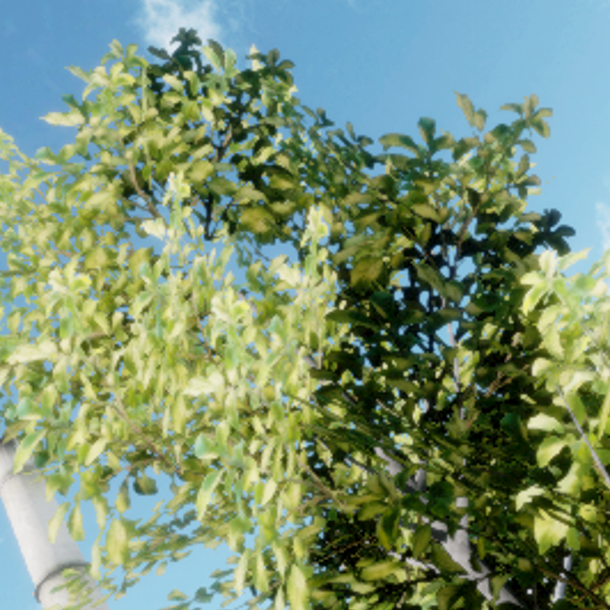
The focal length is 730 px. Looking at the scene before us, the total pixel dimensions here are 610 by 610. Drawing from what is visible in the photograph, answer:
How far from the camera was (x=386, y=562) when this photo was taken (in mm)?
3536

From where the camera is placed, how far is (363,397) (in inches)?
146

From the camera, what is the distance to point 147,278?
10.5ft

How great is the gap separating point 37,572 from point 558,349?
1368 inches

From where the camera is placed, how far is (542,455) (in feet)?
8.38

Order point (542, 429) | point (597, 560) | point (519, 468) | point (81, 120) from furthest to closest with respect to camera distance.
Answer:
1. point (519, 468)
2. point (81, 120)
3. point (597, 560)
4. point (542, 429)

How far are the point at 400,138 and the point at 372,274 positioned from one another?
0.72 metres

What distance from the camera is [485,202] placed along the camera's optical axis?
3.79 m

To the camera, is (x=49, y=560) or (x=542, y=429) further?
(x=49, y=560)

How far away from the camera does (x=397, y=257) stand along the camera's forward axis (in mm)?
3854

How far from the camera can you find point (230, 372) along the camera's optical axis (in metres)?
3.27

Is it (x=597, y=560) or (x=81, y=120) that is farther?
(x=81, y=120)

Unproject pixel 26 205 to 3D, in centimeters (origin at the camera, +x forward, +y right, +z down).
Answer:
(529, -178, -64)

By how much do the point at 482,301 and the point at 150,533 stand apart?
2.05 meters

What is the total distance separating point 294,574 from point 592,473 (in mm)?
2104

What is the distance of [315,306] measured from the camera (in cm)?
369

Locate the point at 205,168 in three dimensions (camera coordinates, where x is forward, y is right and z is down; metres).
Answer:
(5.46, -0.65, -0.95)

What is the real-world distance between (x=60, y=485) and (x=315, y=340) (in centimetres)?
164

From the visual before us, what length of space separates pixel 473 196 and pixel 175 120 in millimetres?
2610

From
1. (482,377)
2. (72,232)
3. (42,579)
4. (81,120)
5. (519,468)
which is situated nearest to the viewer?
(482,377)

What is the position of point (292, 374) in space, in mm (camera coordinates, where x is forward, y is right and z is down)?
(3456, -31, 333)

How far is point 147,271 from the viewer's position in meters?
3.21

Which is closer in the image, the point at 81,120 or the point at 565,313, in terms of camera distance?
the point at 565,313
